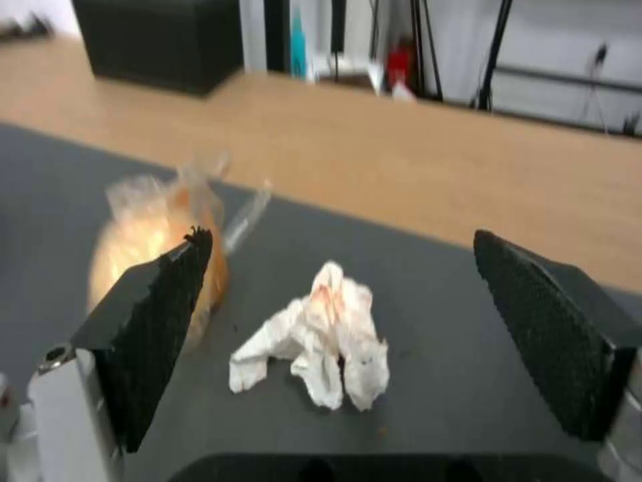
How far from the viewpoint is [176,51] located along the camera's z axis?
1.491 feet

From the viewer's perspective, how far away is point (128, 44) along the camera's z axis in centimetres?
47.0

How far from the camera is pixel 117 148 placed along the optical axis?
1.165 feet

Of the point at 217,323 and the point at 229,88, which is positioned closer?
the point at 217,323

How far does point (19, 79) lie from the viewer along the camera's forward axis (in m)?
0.458

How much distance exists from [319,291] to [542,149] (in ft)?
1.117

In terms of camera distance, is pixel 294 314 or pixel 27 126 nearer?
pixel 294 314

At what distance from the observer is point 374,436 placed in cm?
18.0

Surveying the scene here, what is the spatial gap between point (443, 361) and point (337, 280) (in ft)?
0.257

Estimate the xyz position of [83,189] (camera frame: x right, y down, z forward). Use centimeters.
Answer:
(-22.6, -3.5, 30.6)

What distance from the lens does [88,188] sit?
0.306m

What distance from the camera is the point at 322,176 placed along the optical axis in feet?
1.103

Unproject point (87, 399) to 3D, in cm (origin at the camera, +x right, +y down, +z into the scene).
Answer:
(-4.6, 2.4, 6.4)

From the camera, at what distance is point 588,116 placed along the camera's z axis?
7.869 feet

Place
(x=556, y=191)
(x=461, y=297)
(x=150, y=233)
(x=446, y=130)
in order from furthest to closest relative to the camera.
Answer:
1. (x=446, y=130)
2. (x=556, y=191)
3. (x=461, y=297)
4. (x=150, y=233)

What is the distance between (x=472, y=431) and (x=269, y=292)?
14.5cm

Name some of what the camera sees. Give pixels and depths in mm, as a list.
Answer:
- tissue (322, 348): 188 mm

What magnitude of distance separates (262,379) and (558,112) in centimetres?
299.7
